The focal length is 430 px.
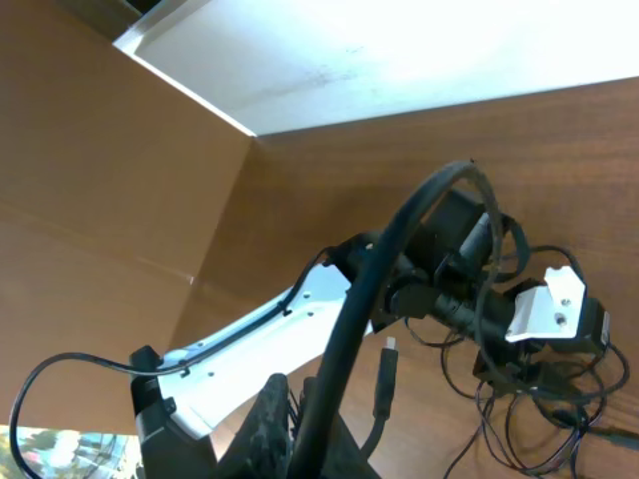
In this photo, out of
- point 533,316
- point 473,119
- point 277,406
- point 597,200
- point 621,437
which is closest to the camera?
point 277,406

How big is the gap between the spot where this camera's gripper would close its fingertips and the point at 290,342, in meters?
0.278

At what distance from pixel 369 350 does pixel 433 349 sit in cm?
10.6

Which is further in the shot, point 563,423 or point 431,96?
point 431,96

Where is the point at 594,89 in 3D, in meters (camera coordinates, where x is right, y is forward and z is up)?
(0.368, 0.590, 0.201)

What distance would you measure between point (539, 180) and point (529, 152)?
2.00 inches

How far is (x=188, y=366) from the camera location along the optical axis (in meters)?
0.360

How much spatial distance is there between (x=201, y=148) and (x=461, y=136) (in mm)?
653

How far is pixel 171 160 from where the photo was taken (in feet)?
3.392

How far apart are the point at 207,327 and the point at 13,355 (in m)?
0.388

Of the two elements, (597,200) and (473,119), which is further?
(473,119)

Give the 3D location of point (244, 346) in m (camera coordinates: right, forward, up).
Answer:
(-0.064, 0.364, -0.091)

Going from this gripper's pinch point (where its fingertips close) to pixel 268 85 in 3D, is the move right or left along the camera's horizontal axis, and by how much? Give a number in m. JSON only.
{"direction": "left", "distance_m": 0.103}

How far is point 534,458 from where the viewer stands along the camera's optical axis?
47.6cm

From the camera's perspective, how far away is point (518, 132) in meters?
0.642

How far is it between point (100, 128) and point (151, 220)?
0.231m

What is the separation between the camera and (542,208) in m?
0.576

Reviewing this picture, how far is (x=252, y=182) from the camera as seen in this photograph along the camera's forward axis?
109.4cm

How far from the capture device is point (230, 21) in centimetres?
72.8

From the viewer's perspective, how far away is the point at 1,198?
2.644 feet

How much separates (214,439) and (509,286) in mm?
625

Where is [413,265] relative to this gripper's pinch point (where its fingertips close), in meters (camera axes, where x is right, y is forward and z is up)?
(0.091, 0.310, 0.011)

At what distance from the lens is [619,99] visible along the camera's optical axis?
0.563 metres

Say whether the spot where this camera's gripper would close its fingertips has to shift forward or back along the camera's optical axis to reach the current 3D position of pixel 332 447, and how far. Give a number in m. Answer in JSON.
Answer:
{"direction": "back", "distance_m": 0.032}

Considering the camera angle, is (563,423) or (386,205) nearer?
(563,423)

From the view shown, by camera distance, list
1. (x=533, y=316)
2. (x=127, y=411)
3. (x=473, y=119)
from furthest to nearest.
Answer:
(x=127, y=411) > (x=473, y=119) > (x=533, y=316)

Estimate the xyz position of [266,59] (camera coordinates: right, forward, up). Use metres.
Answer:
(-0.098, 0.800, 0.337)
